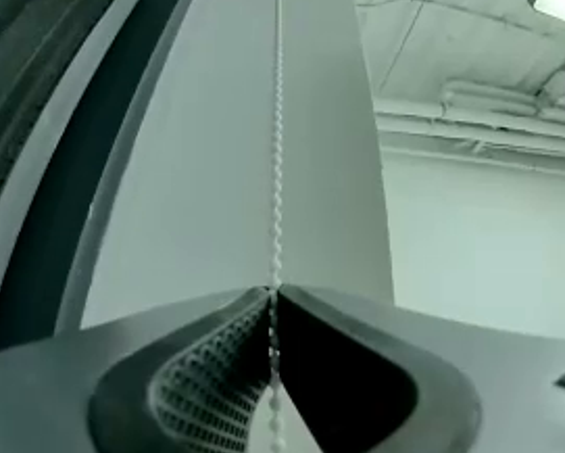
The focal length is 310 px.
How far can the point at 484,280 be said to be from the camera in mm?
2121

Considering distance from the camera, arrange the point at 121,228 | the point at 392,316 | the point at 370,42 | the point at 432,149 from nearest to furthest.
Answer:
the point at 392,316 < the point at 121,228 < the point at 370,42 < the point at 432,149

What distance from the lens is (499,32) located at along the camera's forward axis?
1.490 metres

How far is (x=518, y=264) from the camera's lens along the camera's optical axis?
7.058 feet

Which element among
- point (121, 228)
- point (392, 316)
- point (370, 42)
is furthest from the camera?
point (370, 42)

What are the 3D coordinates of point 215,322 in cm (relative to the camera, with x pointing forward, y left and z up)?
(9.1, 1.9, -2.8)

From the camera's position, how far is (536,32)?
144.8cm

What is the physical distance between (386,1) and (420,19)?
0.254m

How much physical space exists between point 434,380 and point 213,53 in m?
0.354

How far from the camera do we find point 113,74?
24.3 centimetres

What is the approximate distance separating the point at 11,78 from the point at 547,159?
3.313 m

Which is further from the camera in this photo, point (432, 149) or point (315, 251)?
point (432, 149)

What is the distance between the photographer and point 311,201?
272mm

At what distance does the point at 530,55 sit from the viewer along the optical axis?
5.327 feet

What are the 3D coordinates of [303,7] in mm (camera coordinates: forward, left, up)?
(362, -31, 298)

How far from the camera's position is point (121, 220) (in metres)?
0.240

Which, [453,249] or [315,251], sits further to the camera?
[453,249]

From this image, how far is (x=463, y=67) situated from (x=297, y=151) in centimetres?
217.5

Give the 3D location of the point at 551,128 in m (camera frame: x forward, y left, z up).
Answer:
(1.961, -2.124, 0.630)

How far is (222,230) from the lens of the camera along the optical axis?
25.6 cm

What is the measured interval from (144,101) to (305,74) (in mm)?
176

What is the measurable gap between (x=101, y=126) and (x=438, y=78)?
89.92 inches
